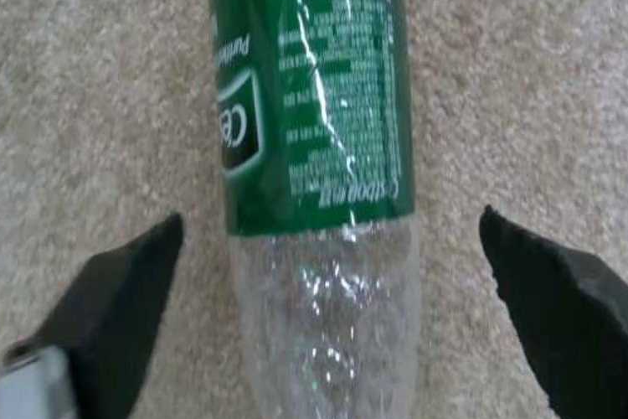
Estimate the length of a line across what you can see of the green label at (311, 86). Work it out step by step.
Physical size ≈ 5.3 cm
Endpoints: (218, 93), (407, 80)
Size in the image = √((407 - 218)² + (93 - 80)²) = 189 px
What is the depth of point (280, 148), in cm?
10.5
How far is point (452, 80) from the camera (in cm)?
16.8
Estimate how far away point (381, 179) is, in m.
0.108
